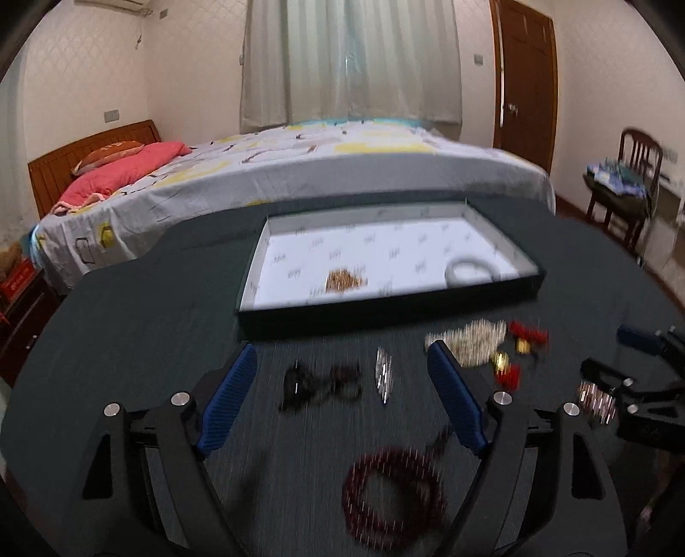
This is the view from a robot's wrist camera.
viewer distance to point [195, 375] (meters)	0.196
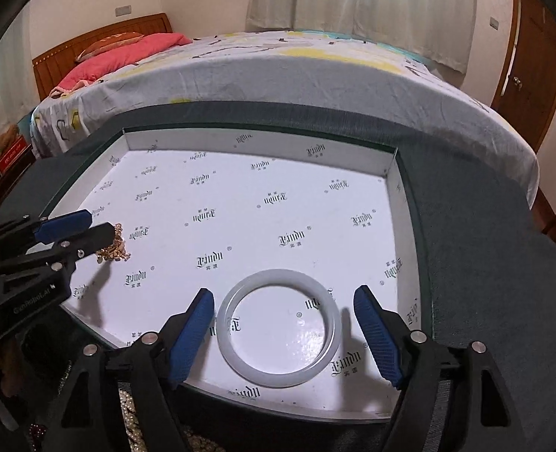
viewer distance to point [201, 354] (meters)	0.111
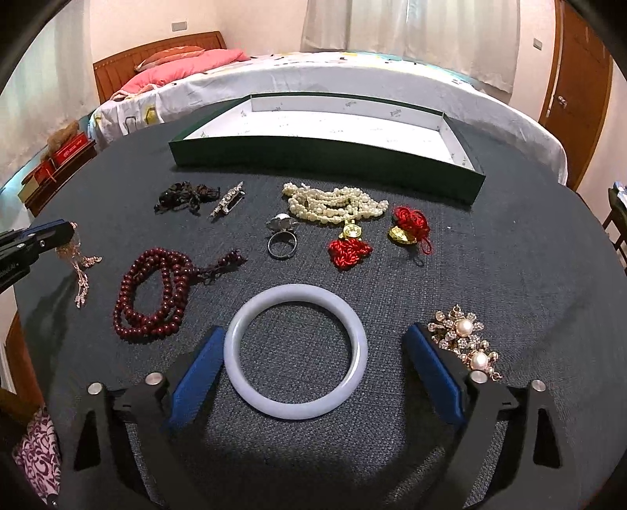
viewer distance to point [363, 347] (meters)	0.105
